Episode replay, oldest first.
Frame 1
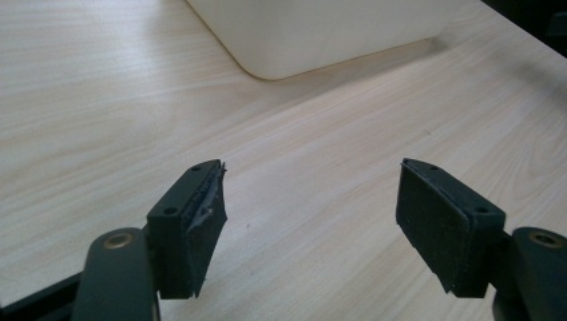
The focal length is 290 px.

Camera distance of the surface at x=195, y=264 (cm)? 7.3
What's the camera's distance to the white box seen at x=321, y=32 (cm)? 20.3
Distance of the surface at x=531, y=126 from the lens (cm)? 30.0
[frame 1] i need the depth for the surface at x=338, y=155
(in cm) 20.2
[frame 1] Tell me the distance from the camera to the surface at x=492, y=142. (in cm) 26.3
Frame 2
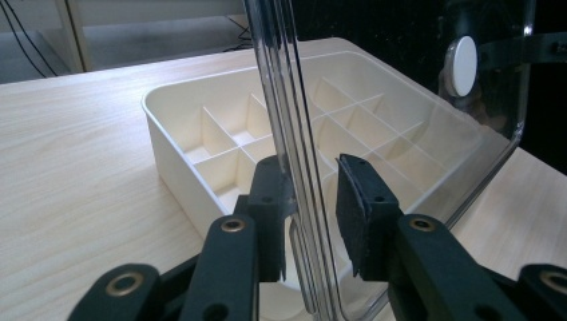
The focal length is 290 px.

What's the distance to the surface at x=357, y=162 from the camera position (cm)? 10.0
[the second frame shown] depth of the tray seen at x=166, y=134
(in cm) 20.1
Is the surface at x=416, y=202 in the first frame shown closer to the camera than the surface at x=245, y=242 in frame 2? no
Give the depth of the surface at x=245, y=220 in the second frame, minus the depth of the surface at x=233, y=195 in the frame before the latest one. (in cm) -9.2
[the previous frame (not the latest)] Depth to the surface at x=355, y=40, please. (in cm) 23.9
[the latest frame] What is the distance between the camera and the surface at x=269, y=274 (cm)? 7.9
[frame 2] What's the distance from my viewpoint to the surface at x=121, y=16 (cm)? 127.9
